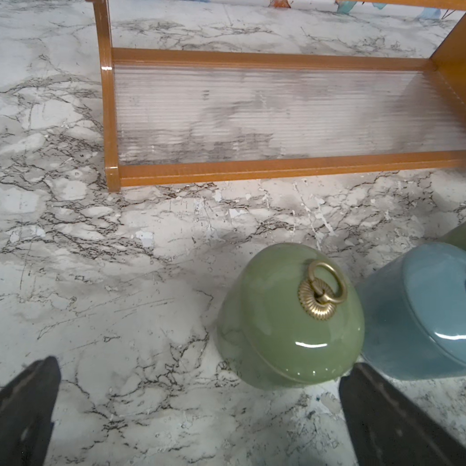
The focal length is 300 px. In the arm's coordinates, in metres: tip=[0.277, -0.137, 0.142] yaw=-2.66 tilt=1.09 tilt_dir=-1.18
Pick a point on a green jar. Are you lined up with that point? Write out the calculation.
Green jar: pixel (289, 321)
Going straight down, the gripper lands at: (164, 403)
Error right in the picture ≈ 0.057 m
Error up in the picture ≈ 0.030 m
Picture right, in the arm's axes = (cos(yaw), sin(yaw)) = (cos(-2.66), sin(-2.66)) = (-0.886, -0.463)
Picture up, in the arm's axes = (-sin(yaw), cos(yaw)) = (0.463, -0.886)
Move = error right × picture right + error up × picture up = 0.057 × (-0.886, -0.463) + 0.030 × (0.463, -0.886) = (-0.037, -0.053) m
Goal = tip + move = (0.277, -0.137) + (-0.037, -0.053) = (0.240, -0.190) m
Length of the move = √((-0.037)² + (-0.053)²) = 0.065 m
Lined up (within 0.02 m)? 0.065 ≥ 0.02, so no
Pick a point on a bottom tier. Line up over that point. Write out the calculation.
Bottom tier: pixel (221, 116)
Going straight down, the gripper lands at: (164, 403)
Error right in the picture ≈ 0.050 m
Error up in the picture ≈ 0.266 m
Picture right, in the arm's axes = (cos(yaw), sin(yaw)) = (cos(-2.66), sin(-2.66)) = (-0.886, -0.463)
Picture up, in the arm's axes = (-sin(yaw), cos(yaw)) = (0.463, -0.886)
Move = error right × picture right + error up × picture up = 0.050 × (-0.886, -0.463) + 0.266 × (0.463, -0.886) = (0.079, -0.259) m
Goal = tip + move = (0.277, -0.137) + (0.079, -0.259) = (0.356, -0.396) m
Length of the move = √(0.079² + (-0.259)²) = 0.271 m
Lined up already (within 0.02 m)? 0.271 ≥ 0.02, so no
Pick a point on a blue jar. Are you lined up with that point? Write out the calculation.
Blue jar: pixel (442, 315)
Going straight down, the gripper lands at: (164, 403)
Error right in the picture ≈ 0.156 m
Error up in the picture ≈ 0.037 m
Picture right, in the arm's axes = (cos(yaw), sin(yaw)) = (cos(-2.66), sin(-2.66)) = (-0.886, -0.463)
Picture up, in the arm's axes = (-sin(yaw), cos(yaw)) = (0.463, -0.886)
Move = error right × picture right + error up × picture up = 0.156 × (-0.886, -0.463) + 0.037 × (0.463, -0.886) = (-0.121, -0.105) m
Goal = tip + move = (0.277, -0.137) + (-0.121, -0.105) = (0.156, -0.242) m
Length of the move = √((-0.121)² + (-0.105)²) = 0.160 m
Lined up (within 0.02 m)? 0.160 ≥ 0.02, so no
